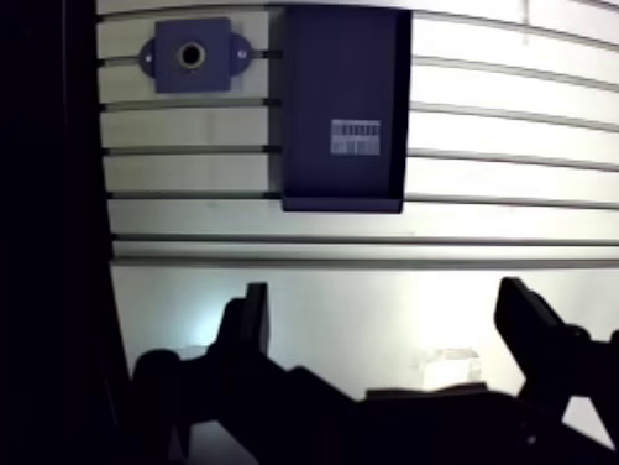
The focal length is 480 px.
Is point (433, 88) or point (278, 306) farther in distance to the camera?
point (278, 306)

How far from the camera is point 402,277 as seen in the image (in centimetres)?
53.5

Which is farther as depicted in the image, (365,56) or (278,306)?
(278,306)

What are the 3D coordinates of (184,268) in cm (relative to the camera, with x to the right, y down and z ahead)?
(-14.1, 4.1, 52.3)

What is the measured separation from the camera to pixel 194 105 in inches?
18.86

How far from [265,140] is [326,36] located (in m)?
0.126

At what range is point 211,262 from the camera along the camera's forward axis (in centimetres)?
53.0

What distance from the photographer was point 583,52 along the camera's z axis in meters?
0.458

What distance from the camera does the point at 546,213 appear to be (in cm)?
52.2

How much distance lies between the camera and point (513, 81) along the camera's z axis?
47.1 cm

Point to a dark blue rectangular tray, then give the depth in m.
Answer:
[345, 76], 0.463 m

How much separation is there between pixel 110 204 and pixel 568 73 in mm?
549

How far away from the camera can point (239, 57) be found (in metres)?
0.451

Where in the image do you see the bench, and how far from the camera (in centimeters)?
[546, 135], 49.1 centimeters

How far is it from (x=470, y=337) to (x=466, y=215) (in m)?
0.158

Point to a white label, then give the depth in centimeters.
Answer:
[356,135], 48.3 centimeters

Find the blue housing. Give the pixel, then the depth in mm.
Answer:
(192, 55), 438 mm

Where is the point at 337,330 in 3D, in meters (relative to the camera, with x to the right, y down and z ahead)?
(0.034, 0.116, 0.555)

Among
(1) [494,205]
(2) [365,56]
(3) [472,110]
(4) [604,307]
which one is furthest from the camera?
(4) [604,307]

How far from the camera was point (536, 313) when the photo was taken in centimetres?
13.6

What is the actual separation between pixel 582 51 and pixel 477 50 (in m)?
0.140
